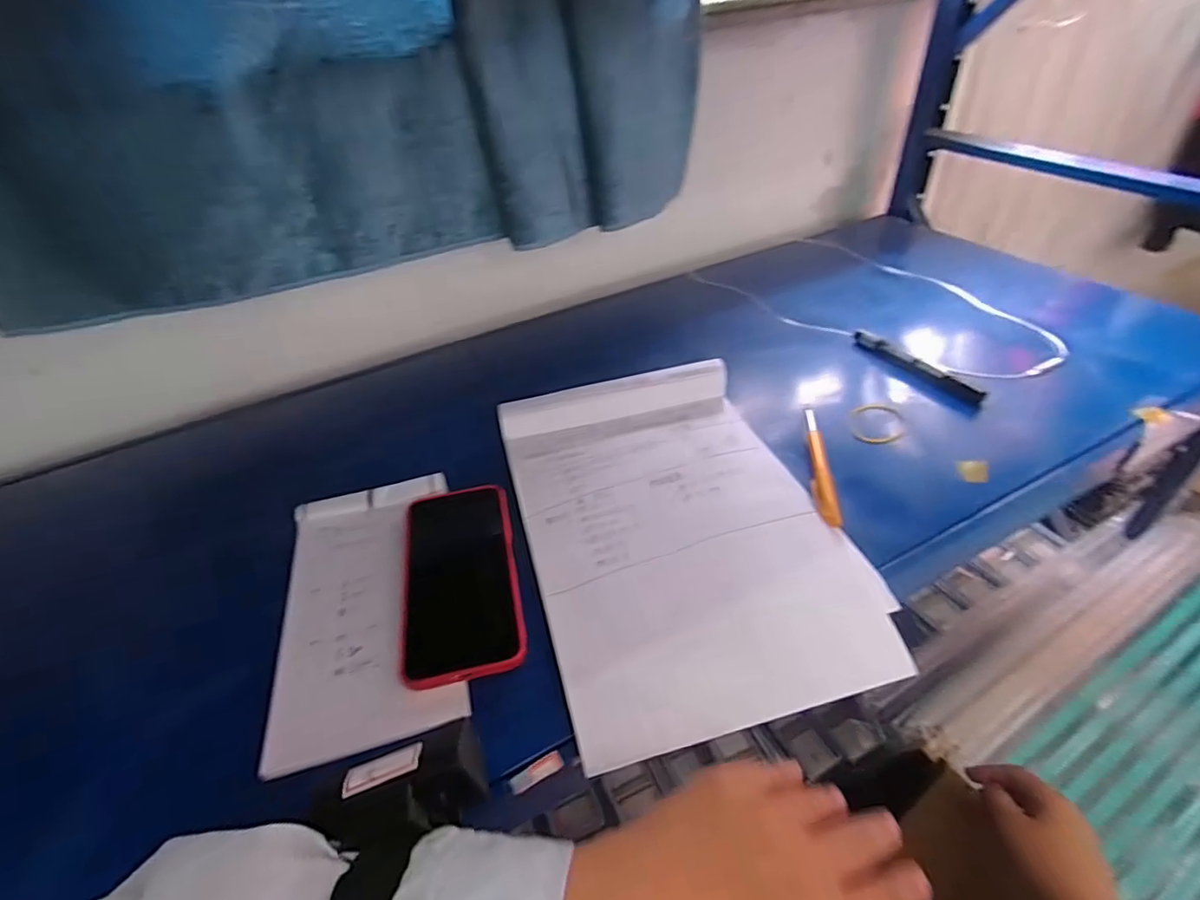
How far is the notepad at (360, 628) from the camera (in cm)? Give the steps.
Edges: (369, 489), (367, 751)
Physical size: about 18.3 cm
Apparent size = sqrt((369 - 367)^2 + (751 - 489)^2) = 262 px
Focal length: about 580 px
Depth = focal length * physical size / apparent size = 580 * 18.3 / 262 = 40.5 cm
